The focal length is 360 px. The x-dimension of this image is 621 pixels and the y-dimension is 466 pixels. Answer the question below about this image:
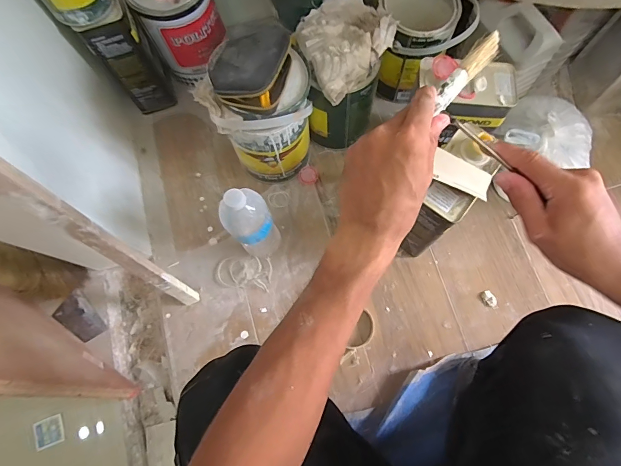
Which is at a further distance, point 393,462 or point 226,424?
point 393,462

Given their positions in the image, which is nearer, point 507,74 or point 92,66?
point 507,74

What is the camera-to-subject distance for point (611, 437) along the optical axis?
23.2 cm

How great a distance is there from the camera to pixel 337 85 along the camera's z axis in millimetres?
642

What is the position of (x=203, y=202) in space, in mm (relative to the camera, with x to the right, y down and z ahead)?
(-232, -68, 831)

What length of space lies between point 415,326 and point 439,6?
2.205ft

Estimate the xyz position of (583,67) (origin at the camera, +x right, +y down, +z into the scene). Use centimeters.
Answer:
(68.8, -41.7, 85.2)

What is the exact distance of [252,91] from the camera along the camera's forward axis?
21.75 inches

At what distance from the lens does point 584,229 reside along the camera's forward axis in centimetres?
27.5

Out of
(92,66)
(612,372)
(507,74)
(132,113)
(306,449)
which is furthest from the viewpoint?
(132,113)

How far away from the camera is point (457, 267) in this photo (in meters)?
0.748

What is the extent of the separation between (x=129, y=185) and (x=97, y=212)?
0.165 metres

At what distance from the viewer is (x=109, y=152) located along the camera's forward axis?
75.0cm

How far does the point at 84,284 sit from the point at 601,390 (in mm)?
861

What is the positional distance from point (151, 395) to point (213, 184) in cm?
46.1

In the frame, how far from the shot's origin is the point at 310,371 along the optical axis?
0.279 meters

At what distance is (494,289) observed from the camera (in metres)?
0.731

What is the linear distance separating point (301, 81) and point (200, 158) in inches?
13.12

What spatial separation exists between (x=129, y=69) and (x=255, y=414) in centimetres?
75.6

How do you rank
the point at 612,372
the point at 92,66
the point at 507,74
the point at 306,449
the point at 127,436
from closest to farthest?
1. the point at 612,372
2. the point at 306,449
3. the point at 507,74
4. the point at 127,436
5. the point at 92,66

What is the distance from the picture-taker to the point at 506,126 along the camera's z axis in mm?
736

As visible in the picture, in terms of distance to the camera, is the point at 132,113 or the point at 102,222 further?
the point at 132,113

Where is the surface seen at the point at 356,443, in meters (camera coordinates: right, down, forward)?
(0.051, 0.229, 0.387)
